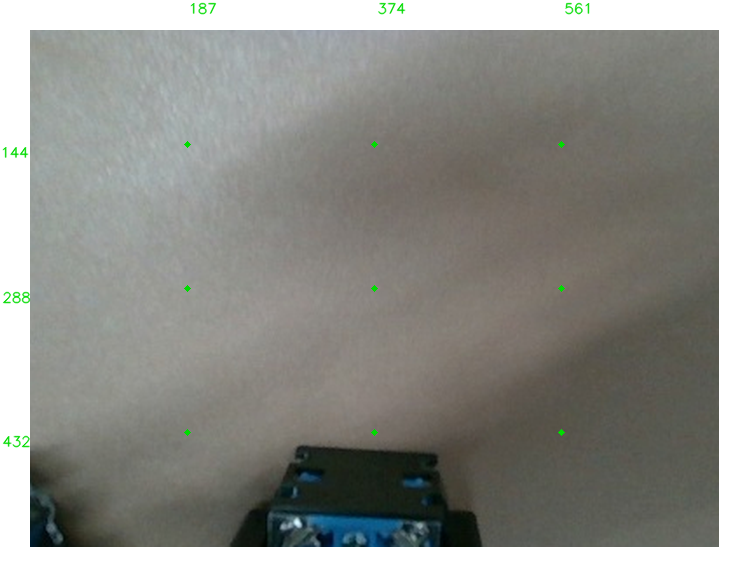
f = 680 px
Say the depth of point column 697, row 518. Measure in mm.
Approximately 153 millimeters

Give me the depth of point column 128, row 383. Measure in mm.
Approximately 158 millimeters

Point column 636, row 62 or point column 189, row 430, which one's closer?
Point column 636, row 62

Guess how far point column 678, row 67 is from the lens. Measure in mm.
Approximately 134 millimeters

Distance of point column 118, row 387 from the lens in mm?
Approximately 158 millimeters

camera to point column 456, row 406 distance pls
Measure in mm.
Approximately 152 millimeters

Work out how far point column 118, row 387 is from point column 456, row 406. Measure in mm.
Approximately 78 millimeters

